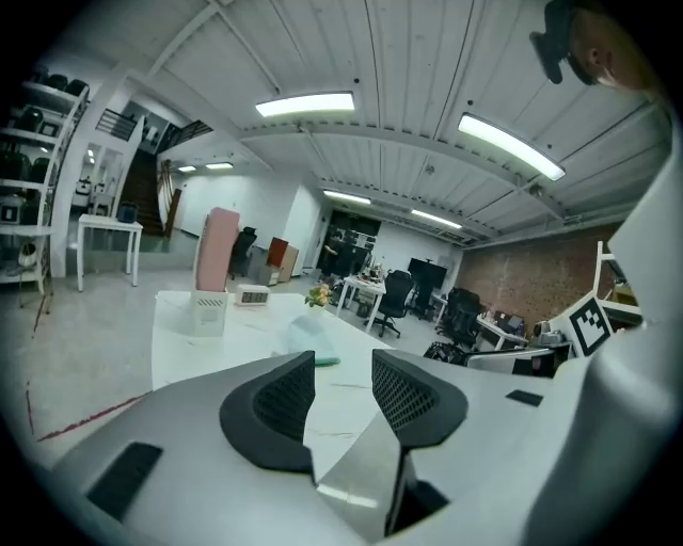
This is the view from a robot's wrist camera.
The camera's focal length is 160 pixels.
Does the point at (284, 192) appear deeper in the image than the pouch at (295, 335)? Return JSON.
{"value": true}
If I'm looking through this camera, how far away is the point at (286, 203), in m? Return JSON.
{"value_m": 3.34}
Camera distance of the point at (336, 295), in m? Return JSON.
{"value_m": 3.32}
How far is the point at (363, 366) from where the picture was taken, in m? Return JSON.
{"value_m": 0.44}
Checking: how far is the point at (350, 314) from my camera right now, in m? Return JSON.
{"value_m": 3.04}
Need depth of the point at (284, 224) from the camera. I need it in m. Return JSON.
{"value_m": 3.34}
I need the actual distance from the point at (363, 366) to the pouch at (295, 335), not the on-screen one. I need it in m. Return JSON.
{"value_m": 0.22}
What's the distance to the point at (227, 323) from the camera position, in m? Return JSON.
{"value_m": 0.42}
